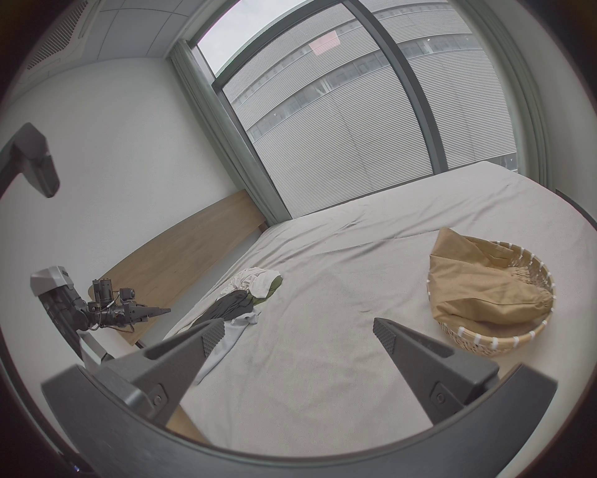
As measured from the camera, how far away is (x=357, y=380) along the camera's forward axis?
0.237 meters

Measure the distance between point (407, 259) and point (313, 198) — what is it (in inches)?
44.81

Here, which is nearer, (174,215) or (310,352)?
(310,352)

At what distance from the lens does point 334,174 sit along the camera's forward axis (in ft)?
4.222

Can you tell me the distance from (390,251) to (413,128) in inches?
41.92

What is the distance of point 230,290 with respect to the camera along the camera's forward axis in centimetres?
74.0

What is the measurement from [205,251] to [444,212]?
1.401m

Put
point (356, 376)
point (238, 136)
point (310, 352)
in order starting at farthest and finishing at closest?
1. point (238, 136)
2. point (310, 352)
3. point (356, 376)

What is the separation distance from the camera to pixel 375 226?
0.690 m

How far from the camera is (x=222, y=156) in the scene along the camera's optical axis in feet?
4.617

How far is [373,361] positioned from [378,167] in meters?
1.271

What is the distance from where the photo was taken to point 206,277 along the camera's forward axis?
105.4 cm

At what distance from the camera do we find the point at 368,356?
0.879ft

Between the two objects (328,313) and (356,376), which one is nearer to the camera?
(356,376)

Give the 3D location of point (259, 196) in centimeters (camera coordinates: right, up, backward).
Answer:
(-37.2, 41.5, -150.6)

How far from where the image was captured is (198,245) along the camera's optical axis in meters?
1.048

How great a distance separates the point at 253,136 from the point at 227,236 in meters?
0.987

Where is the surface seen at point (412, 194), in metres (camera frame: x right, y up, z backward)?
(0.648, 0.256, -0.776)

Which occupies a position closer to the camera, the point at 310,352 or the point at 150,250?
the point at 310,352

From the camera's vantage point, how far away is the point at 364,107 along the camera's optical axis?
0.931 metres

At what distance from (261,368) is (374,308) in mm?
335

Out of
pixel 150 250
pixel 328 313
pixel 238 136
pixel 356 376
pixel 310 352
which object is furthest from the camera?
pixel 238 136

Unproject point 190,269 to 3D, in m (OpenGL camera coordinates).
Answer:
(-0.722, -0.202, -0.954)
